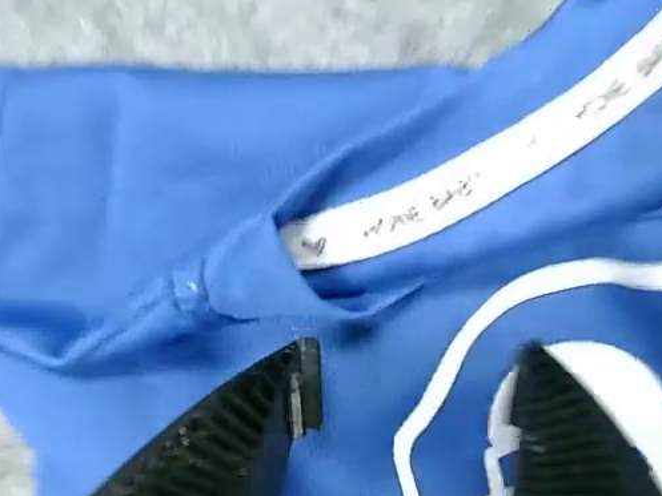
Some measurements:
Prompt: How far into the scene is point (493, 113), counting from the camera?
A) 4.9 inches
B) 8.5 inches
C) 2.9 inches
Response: A)

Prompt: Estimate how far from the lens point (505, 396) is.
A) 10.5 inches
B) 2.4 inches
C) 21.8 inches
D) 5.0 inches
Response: D)

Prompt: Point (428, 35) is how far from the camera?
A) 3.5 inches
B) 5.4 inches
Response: B)

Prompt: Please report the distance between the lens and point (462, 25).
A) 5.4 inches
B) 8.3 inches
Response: A)

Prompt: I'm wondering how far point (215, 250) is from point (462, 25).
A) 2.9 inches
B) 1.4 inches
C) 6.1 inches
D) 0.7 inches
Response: A)

